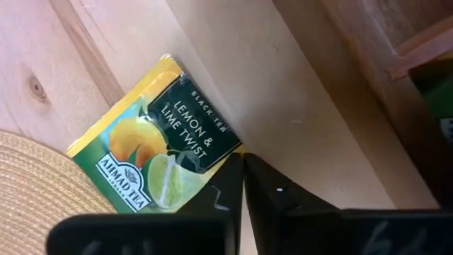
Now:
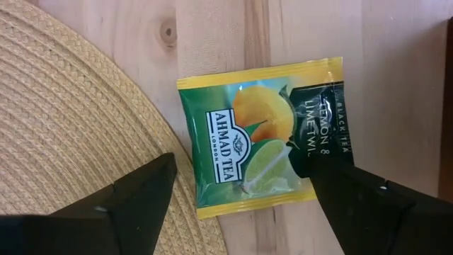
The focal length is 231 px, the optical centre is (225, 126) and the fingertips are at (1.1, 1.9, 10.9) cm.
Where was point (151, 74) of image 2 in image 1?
[45, 126]
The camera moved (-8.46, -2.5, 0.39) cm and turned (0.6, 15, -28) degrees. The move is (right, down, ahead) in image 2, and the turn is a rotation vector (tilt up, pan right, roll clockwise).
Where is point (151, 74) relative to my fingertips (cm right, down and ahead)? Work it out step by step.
Same point in image 1: (45, 126)
Lens distortion: small
Without the rotation = (45, 126) rotated by (-0.6, -15, 28) degrees = (-47, 2)
Parallax in x = -47 − 151 = -198 px
Pixels from centre = -47 − 225 = -272 px
Depth = (focal length × move right − pixels from centre × move ahead) / parallax = (231 × (-8.46) − (-272) × 0.39) / (-198) = (-1954.26 − (-106.08)) / (-198) = -1848.18 / (-198) = 9.3 cm
Right of the camera = (x − centre x) × depth / focal length = (151 − 225) × 9.3 / 231 = -3.0 cm
Down from the camera = (y − centre y) × depth / focal length = (74 − 126) × 9.3 / 231 = -2.1 cm
Offset = (right, down, depth) − fingertips = (-3.0, -2.1, 9.3) − (1.1, 1.9, 10.9) = (-4.1, -4.0, -1.6) cm
Would the fingertips close on that exact spot? no
